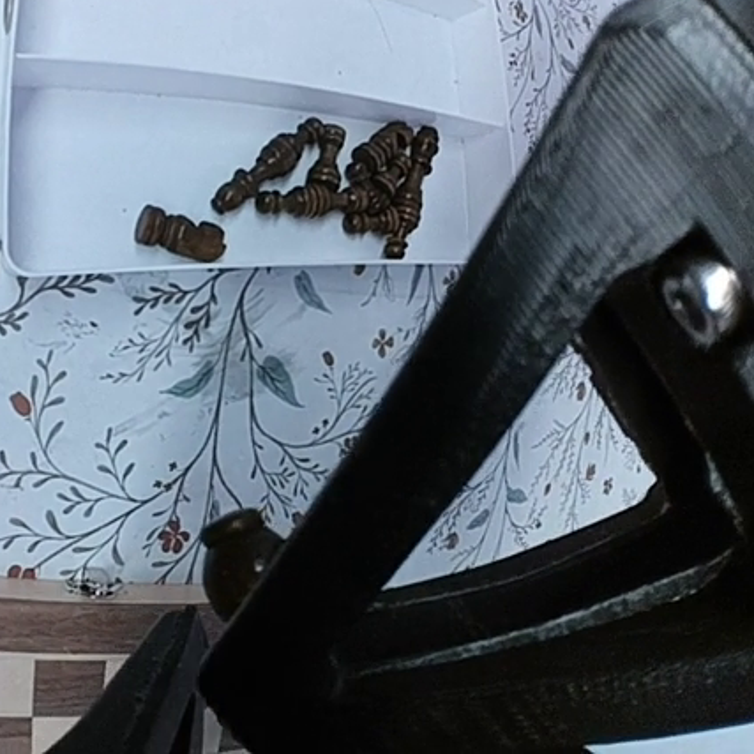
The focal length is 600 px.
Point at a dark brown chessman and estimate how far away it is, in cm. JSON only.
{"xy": [189, 241], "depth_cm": 24.3}
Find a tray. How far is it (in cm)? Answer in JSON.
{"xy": [186, 30], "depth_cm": 24.9}
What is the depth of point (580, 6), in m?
0.436
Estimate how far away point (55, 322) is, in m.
0.228
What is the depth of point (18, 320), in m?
0.220
